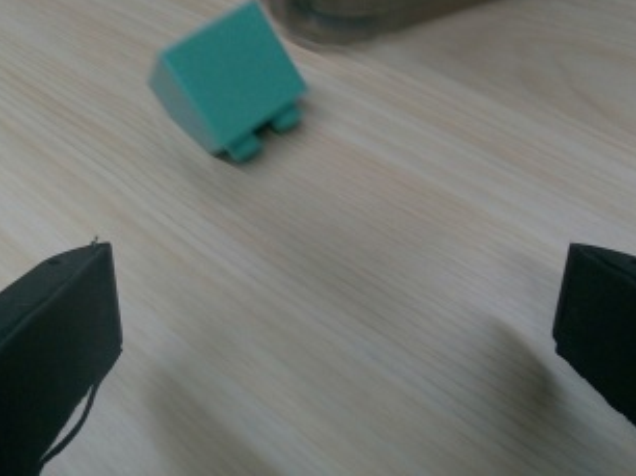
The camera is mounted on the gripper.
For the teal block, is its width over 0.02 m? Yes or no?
Yes

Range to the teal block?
~0.123 m

